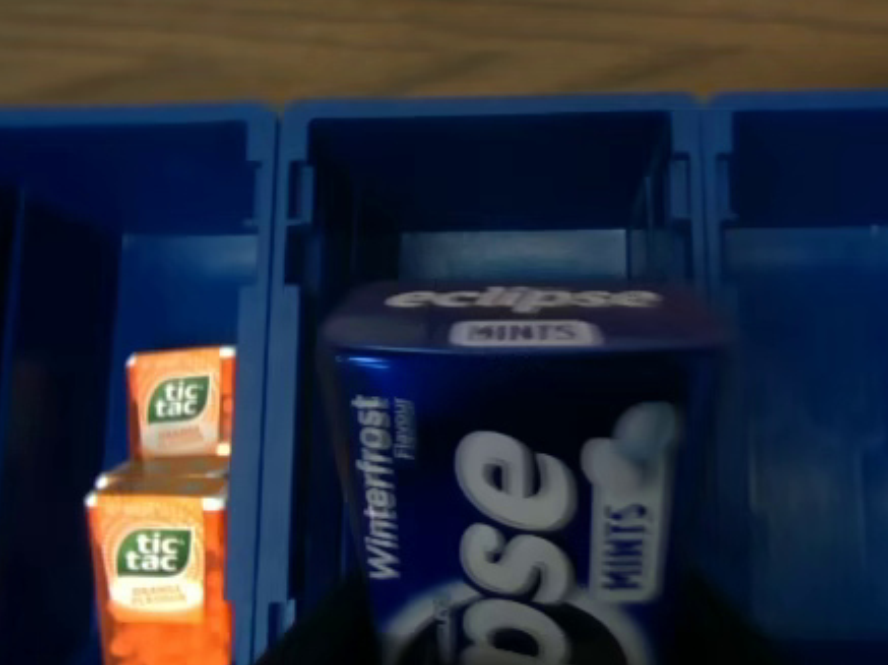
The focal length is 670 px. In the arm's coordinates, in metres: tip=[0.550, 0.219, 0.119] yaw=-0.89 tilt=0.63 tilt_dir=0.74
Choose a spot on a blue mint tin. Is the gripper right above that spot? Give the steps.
Blue mint tin: at (527, 489)
Going straight down, the gripper lands at: (542, 558)
Error right in the image ≈ 0.000 m
Error up in the image ≈ 0.013 m
Image right, in the arm's axes = (cos(yaw), sin(yaw)) = (cos(-0.89), sin(-0.89)) = (0.629, -0.777)
Image up, in the arm's axes = (-sin(yaw), cos(yaw)) = (0.777, 0.629)
Move = error right × image right + error up × image up = 0.000 × (0.629, -0.777) + 0.013 × (0.777, 0.629) = (0.010, 0.008) m
Goal = tip + move = (0.550, 0.219) + (0.010, 0.008) = (0.560, 0.227) m
Distance to move = √(0.010² + 0.008²) = 0.013 m
Lined up (within 0.02 m)? 0.013 < 0.02, so yes
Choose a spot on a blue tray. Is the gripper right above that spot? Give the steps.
Blue tray: at (695, 123)
Going straight down, the gripper lands at: (542, 558)
Error right in the image ≈ 0.031 m
Error up in the image ≈ 0.092 m
Image right, in the arm's axes = (cos(yaw), sin(yaw)) = (cos(-0.89), sin(-0.89)) = (0.629, -0.777)
Image up, in the arm's axes = (-sin(yaw), cos(yaw)) = (0.777, 0.629)
Move = error right × image right + error up × image up = 0.031 × (0.629, -0.777) + 0.092 × (0.777, 0.629) = (0.091, 0.034) m
Goal = tip + move = (0.550, 0.219) + (0.091, 0.034) = (0.641, 0.253) m
Distance to move = √(0.091² + 0.034²) = 0.097 m
Lined up (within 0.02 m)? 0.097 ≥ 0.02, so no
